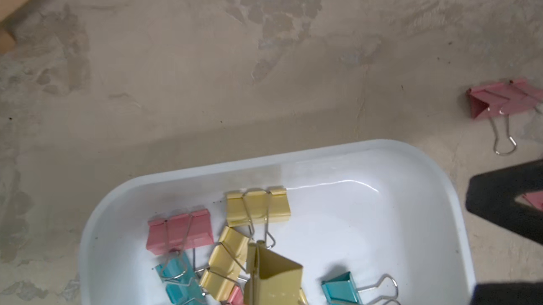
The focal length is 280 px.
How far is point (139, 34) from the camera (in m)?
0.24
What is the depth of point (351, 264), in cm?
23.2
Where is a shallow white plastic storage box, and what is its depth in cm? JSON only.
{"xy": [376, 221], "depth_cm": 23.4}
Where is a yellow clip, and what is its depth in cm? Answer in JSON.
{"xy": [222, 272], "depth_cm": 21.8}
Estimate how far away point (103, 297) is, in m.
0.18
